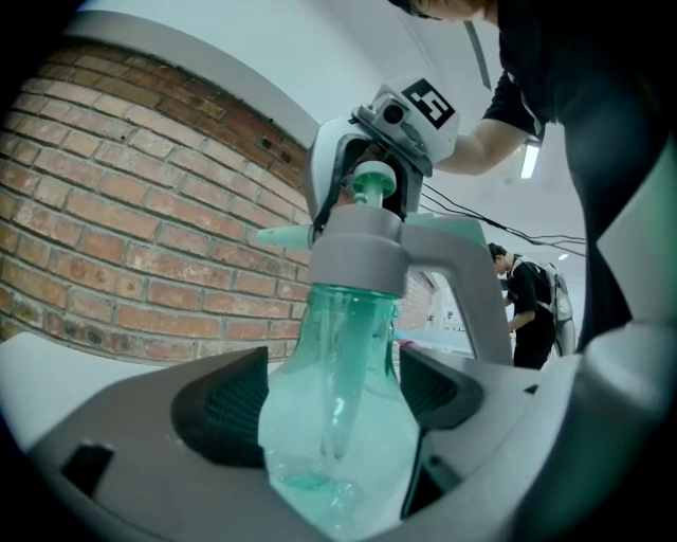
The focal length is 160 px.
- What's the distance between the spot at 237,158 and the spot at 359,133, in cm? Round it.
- 39 centimetres
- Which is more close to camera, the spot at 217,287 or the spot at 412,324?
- the spot at 217,287
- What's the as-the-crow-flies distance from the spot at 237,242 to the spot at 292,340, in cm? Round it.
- 32 centimetres
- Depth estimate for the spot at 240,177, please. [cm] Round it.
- 34 centimetres
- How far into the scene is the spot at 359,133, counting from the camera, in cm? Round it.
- 11 centimetres
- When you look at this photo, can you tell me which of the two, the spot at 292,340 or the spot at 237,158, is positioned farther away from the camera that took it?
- the spot at 292,340
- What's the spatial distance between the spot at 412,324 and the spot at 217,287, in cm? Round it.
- 174 centimetres
